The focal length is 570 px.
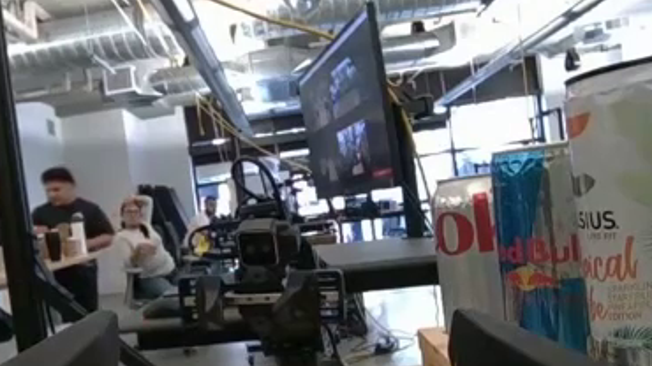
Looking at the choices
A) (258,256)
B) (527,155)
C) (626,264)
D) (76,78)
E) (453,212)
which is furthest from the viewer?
(76,78)

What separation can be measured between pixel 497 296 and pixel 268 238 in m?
0.284

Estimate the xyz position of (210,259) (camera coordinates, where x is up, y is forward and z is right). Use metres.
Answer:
(-0.088, 0.638, -0.133)

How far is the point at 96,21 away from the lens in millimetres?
4354

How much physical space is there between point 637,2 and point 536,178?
5530mm

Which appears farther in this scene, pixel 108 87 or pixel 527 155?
pixel 108 87

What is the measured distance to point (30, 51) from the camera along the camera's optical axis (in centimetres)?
424.2

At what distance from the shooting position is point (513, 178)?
32.3 centimetres

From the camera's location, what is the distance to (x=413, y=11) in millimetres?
4669

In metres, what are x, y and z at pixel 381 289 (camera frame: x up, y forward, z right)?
(-0.221, 1.194, 0.110)

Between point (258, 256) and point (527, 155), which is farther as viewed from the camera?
point (258, 256)

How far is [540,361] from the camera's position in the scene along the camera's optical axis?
3.30 inches

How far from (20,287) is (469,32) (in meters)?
5.019

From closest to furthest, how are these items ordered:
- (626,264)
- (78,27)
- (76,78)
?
(626,264)
(78,27)
(76,78)

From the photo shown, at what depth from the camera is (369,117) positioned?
1.260 meters

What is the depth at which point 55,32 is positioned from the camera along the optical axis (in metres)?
4.282

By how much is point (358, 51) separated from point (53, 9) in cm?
384.2

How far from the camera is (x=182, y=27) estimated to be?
3666 millimetres

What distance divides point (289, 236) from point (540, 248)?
1.155ft

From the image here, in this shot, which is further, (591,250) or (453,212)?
(453,212)

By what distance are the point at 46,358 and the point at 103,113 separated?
557.5 cm

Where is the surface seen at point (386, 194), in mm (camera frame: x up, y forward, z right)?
(-27, 1268, 124)

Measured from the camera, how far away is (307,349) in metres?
0.752
